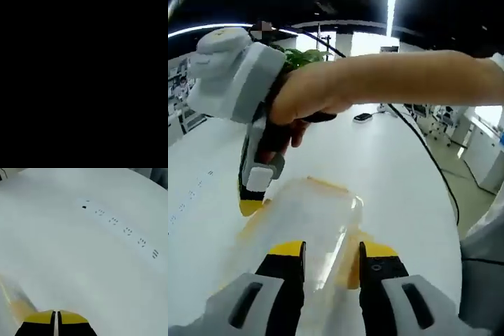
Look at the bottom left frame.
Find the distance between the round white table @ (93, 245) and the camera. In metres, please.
0.24 m.
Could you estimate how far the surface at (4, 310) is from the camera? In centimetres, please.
15 cm.
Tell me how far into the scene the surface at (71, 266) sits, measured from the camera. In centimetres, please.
21 cm.
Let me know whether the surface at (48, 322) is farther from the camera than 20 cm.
No.
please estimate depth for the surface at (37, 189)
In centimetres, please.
35 cm.
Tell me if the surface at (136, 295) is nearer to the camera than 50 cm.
Yes.
